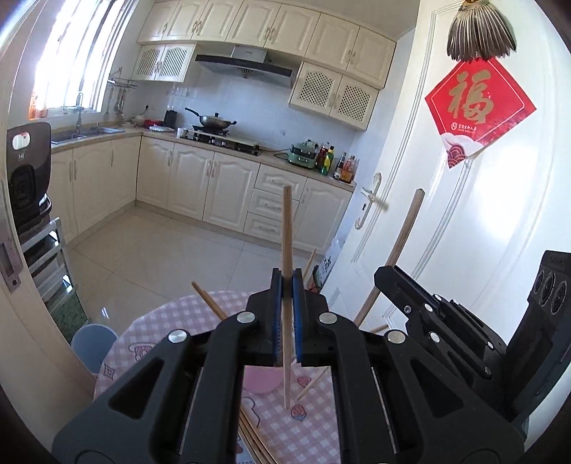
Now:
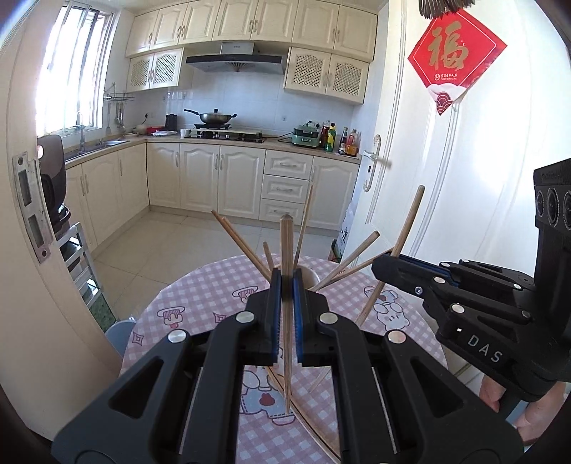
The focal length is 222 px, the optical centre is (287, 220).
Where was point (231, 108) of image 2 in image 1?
[232, 114]
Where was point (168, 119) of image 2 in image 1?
[168, 115]
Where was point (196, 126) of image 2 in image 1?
[194, 127]
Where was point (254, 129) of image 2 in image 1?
[251, 139]
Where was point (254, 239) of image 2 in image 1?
[235, 253]
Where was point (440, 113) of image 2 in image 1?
[450, 166]
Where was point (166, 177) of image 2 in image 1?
[156, 175]
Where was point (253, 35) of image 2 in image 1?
[268, 43]
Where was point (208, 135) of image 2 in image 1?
[204, 139]
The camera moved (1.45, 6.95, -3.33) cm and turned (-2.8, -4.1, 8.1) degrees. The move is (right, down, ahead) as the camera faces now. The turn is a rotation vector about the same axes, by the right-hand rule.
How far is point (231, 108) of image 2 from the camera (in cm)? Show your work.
In image 1: (232, 114)
Lens distortion: too large to triangulate
Depth ≈ 206.4 cm
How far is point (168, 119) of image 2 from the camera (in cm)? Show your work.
In image 1: (168, 115)
Lens distortion: too large to triangulate
Depth ≈ 199.7 cm
